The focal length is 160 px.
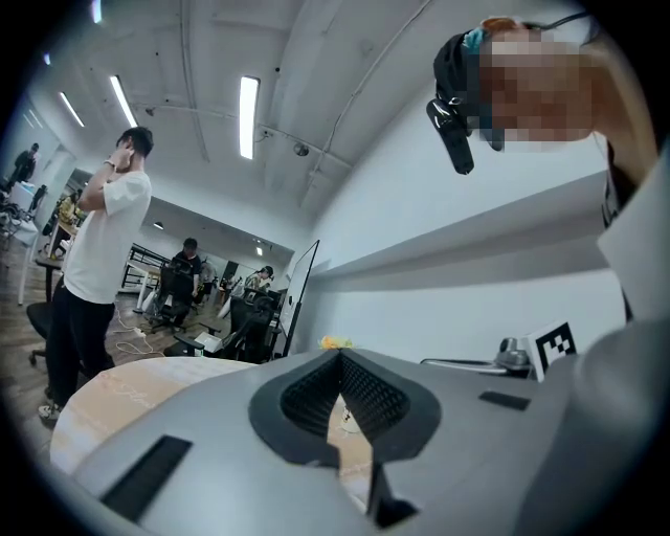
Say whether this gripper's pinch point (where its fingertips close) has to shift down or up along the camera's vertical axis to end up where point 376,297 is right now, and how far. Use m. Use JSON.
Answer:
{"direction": "down", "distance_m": 0.132}

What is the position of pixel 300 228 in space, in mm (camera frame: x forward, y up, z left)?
(3164, 779, 722)

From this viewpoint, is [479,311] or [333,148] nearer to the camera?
[479,311]

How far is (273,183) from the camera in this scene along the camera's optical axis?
9.061 feet

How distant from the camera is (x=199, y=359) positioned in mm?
533

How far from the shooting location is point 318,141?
172.5 cm

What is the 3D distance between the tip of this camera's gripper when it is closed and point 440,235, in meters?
0.56

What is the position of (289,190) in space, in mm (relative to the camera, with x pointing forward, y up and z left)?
(2863, 1506, 915)

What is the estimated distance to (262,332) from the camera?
1.56 meters

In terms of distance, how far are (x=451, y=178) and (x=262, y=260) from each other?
4960mm

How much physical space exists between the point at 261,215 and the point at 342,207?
6.536ft

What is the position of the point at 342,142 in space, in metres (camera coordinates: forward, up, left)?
(1.654, 1.524, -0.084)

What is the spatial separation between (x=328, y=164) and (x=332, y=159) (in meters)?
0.16

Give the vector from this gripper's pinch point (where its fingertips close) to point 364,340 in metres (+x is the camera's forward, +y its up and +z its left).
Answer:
(0.746, -0.377, -0.158)

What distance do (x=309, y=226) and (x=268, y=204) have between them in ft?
3.13

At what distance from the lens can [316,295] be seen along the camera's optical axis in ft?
6.46

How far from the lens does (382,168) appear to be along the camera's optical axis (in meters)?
1.07

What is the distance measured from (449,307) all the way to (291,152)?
2.60 metres

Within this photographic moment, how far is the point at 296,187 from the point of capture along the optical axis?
9.033ft

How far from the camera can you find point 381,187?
978 mm

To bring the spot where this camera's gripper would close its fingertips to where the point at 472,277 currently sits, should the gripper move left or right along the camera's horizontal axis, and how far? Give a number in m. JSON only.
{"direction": "right", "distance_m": 0.461}

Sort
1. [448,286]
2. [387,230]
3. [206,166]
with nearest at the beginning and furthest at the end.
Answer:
[448,286] < [387,230] < [206,166]

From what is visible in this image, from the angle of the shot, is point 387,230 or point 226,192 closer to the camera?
point 387,230

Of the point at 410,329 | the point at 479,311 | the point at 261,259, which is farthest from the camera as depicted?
the point at 261,259

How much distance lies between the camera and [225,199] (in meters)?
2.59

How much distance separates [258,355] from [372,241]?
1.68 metres

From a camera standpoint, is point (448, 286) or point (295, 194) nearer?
point (448, 286)
